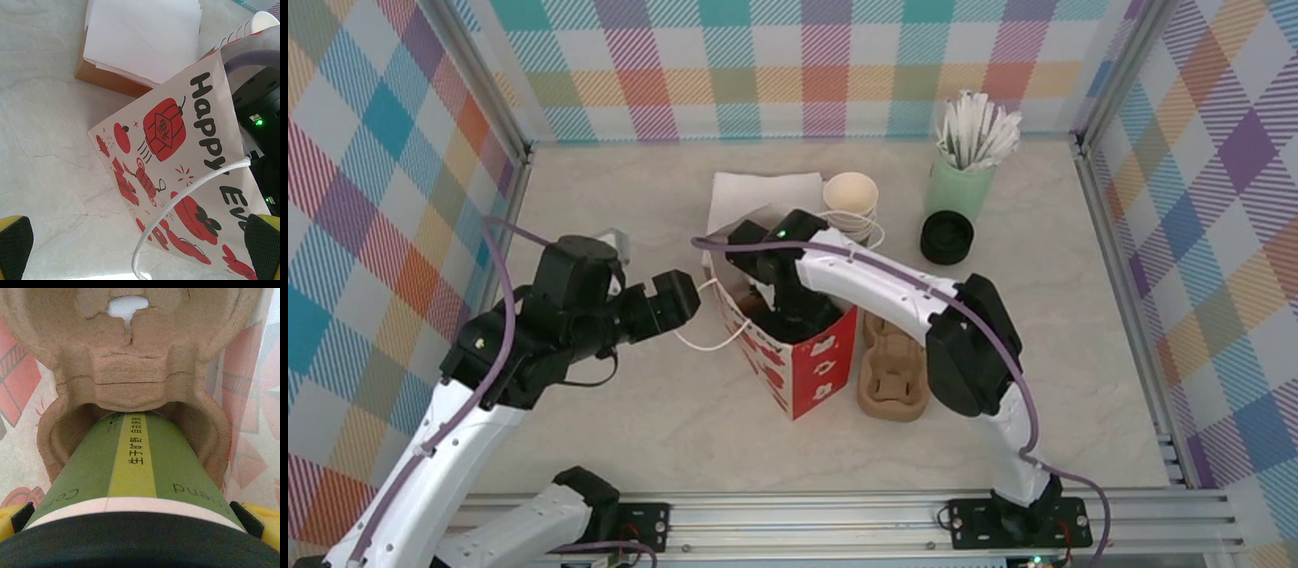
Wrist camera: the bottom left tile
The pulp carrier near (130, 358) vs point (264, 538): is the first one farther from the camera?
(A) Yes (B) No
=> A
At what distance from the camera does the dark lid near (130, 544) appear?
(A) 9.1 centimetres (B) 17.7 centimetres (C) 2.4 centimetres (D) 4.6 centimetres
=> D
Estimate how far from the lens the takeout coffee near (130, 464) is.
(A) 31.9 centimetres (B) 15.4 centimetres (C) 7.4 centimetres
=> C
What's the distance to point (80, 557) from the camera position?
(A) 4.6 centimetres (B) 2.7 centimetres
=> A
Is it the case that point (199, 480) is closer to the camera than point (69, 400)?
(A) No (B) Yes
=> B
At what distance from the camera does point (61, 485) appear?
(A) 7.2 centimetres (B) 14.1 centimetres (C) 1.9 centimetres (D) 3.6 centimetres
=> A
